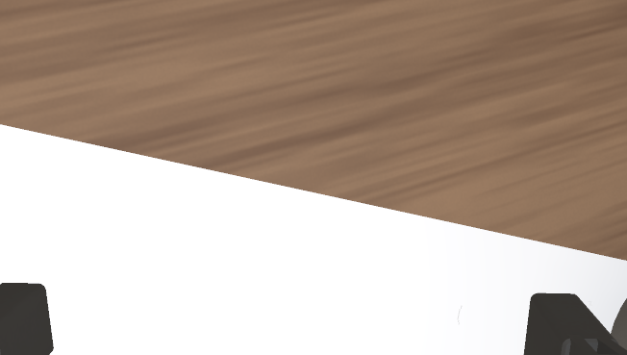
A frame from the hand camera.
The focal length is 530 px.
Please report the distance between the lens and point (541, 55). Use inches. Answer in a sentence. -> Point (541, 55) appears at a camera distance of 6.8 inches.
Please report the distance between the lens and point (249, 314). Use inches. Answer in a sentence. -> Point (249, 314) appears at a camera distance of 6.0 inches.
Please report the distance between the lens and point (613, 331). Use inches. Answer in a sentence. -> Point (613, 331) appears at a camera distance of 7.1 inches.
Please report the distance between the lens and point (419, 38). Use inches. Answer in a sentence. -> Point (419, 38) appears at a camera distance of 6.4 inches.
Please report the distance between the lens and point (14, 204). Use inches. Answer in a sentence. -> Point (14, 204) appears at a camera distance of 5.4 inches.
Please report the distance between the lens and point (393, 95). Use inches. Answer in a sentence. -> Point (393, 95) appears at a camera distance of 6.3 inches.
